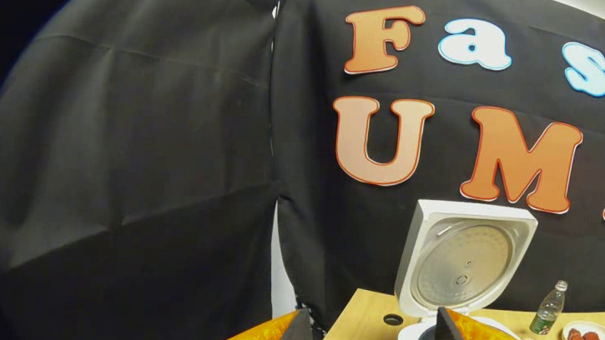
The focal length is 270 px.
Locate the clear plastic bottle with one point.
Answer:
[547, 310]

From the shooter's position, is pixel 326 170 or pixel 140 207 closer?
pixel 140 207

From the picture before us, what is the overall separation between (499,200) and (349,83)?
646 millimetres

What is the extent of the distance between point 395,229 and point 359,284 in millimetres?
328

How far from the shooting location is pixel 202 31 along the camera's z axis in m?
0.63

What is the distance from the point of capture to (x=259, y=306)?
0.96 meters

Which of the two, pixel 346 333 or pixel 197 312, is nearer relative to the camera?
pixel 346 333

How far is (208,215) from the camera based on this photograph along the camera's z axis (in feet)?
2.25

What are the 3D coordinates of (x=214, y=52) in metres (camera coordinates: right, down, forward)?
(-0.278, -0.392, 0.685)

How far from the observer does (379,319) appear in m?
0.61

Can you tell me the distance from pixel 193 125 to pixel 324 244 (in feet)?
2.36

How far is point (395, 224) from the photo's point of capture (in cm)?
80.5

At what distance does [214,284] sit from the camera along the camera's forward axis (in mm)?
708

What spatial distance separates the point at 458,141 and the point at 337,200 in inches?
18.80

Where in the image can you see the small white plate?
(588,339)

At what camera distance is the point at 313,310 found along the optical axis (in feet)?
3.42

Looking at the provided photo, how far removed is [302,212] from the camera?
1016mm

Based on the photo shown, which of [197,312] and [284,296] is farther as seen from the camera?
[284,296]

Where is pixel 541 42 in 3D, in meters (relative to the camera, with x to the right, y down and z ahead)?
(0.699, -0.523, 0.500)
